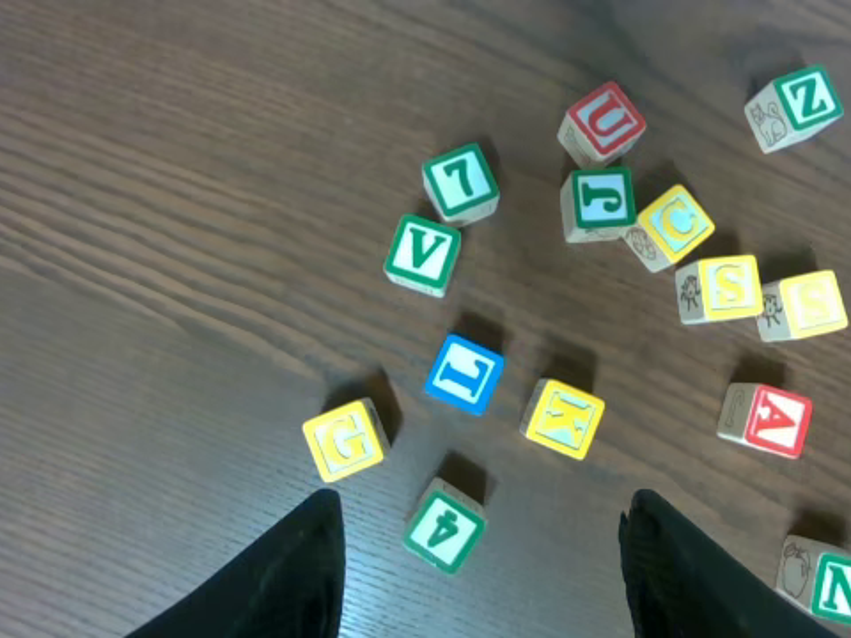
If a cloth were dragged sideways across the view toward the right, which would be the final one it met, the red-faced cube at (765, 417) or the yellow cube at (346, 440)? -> the red-faced cube
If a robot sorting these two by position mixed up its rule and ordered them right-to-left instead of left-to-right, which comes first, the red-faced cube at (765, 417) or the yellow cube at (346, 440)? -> the red-faced cube
